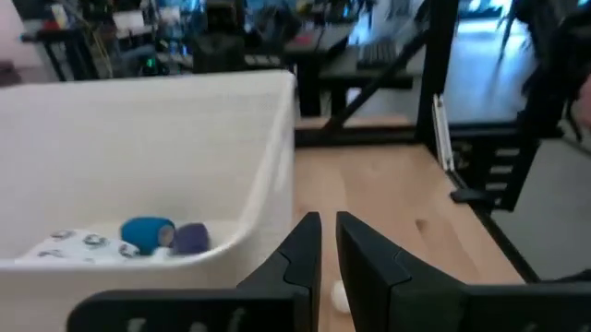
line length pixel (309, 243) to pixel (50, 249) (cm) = 40
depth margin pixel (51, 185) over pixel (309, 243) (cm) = 32
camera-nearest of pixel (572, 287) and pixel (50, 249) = pixel (572, 287)
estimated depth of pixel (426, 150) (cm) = 61
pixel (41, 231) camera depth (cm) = 39
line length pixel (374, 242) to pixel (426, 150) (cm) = 58
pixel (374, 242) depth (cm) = 8
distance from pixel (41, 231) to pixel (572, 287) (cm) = 51
